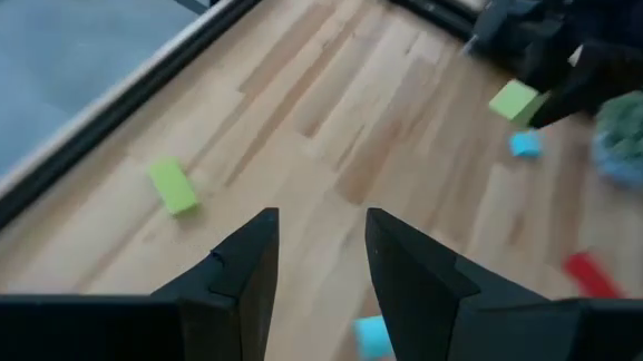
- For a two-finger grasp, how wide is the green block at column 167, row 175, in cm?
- Close to 2.9 cm.
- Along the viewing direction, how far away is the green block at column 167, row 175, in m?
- 0.371 m from the camera.
